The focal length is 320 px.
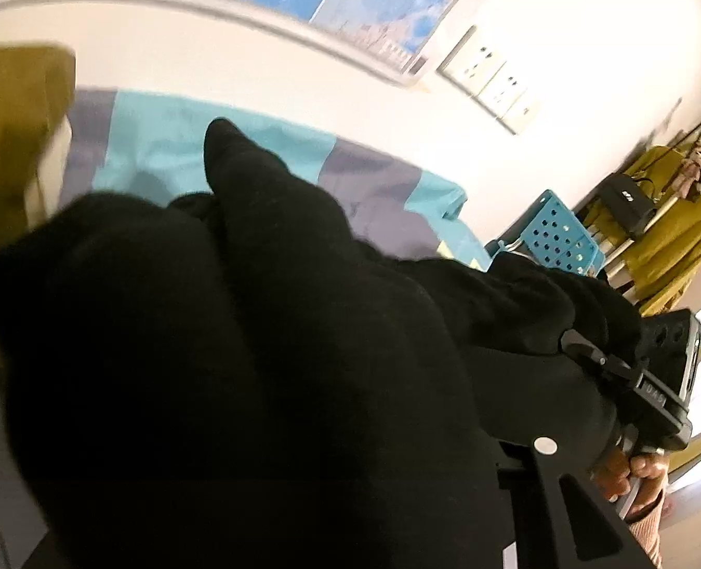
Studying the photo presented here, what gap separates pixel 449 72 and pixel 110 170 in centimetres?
39.5

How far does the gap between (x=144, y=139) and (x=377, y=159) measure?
0.291 metres

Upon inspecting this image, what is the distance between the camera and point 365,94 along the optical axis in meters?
0.320

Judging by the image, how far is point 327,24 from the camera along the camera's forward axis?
0.229 m

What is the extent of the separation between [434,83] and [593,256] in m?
0.620

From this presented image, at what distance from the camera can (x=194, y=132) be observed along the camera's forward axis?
0.835ft

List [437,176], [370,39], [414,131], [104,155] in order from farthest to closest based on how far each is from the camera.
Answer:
[437,176] → [414,131] → [370,39] → [104,155]

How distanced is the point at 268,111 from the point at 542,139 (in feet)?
1.803

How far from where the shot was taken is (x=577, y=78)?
0.389 meters

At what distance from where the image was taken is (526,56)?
1.076 ft

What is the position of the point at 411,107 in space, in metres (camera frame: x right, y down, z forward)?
(0.081, -0.227, 0.361)

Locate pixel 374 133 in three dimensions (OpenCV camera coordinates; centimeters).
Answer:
(3.2, -19.3, 37.7)

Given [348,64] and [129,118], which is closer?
[129,118]

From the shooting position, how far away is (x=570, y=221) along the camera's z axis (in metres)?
0.690

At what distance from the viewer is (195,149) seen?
0.265 m

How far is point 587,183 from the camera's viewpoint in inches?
31.38

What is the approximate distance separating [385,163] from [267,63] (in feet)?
0.729

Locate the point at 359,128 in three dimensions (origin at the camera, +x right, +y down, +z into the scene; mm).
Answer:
(12, -192, 361)

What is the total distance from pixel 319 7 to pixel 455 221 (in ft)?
1.379

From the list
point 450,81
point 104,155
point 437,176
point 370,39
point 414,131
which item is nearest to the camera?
point 104,155

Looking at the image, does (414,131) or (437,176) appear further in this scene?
(437,176)

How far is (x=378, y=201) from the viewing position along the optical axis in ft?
1.448

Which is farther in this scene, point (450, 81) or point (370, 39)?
point (450, 81)
